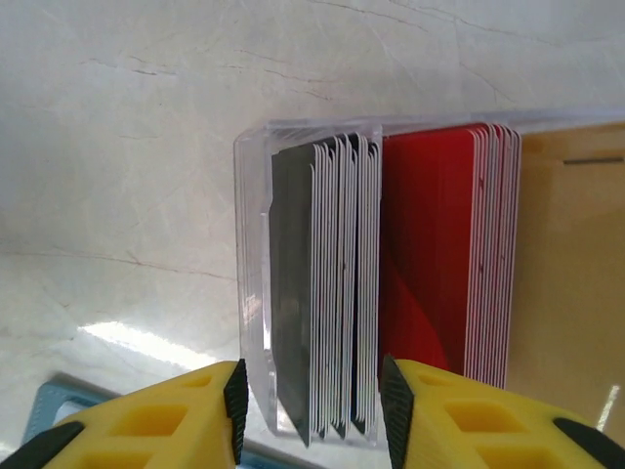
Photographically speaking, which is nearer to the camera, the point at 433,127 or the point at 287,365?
the point at 287,365

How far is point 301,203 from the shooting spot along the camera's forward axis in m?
0.108

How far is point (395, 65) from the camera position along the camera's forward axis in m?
0.156

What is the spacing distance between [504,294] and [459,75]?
0.097 m

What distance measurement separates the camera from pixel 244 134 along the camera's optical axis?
0.160 metres

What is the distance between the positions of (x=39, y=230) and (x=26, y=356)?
2.32 inches

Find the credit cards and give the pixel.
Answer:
[391, 282]

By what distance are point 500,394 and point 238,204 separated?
4.78 inches

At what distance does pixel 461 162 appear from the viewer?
0.323 feet

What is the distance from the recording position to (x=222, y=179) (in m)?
0.162

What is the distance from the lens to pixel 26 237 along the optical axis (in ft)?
0.547

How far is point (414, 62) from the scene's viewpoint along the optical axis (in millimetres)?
156

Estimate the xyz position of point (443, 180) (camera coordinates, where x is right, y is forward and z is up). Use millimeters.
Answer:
(36, 102, 15)

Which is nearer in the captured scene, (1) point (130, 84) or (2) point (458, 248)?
(2) point (458, 248)

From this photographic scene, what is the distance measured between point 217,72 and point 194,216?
0.198 feet

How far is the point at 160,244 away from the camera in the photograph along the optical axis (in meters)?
0.166

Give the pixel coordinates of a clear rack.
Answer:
(253, 282)

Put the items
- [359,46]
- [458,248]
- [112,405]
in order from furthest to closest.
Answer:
1. [359,46]
2. [458,248]
3. [112,405]

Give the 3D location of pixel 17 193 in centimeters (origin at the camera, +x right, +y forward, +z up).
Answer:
(-12.6, 16.4, 1.8)
